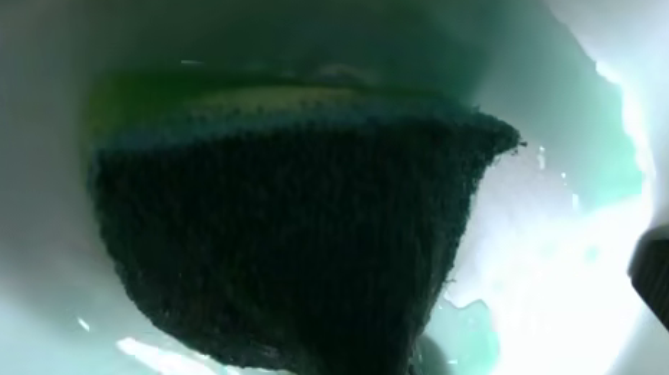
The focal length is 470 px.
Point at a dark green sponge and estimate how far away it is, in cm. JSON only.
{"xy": [294, 237], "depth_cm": 7.9}
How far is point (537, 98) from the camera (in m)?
0.09
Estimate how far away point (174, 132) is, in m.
0.08
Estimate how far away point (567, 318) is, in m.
0.12
